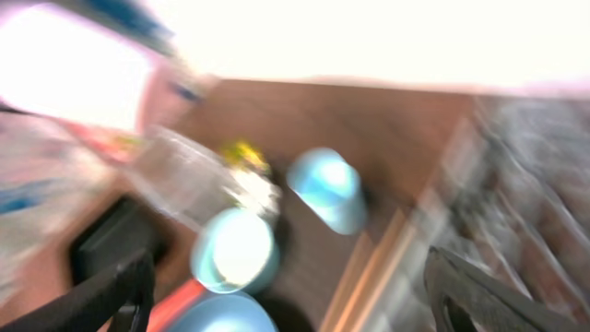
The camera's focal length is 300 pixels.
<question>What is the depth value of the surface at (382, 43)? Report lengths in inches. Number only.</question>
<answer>21.1</answer>
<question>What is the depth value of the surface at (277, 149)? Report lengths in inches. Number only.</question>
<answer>24.3</answer>
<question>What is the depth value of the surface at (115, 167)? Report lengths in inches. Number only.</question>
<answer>36.6</answer>
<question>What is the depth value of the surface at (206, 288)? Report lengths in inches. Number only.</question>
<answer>18.0</answer>
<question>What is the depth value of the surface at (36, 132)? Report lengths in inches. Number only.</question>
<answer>31.4</answer>
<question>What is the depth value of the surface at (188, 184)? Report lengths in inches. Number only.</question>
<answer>26.6</answer>
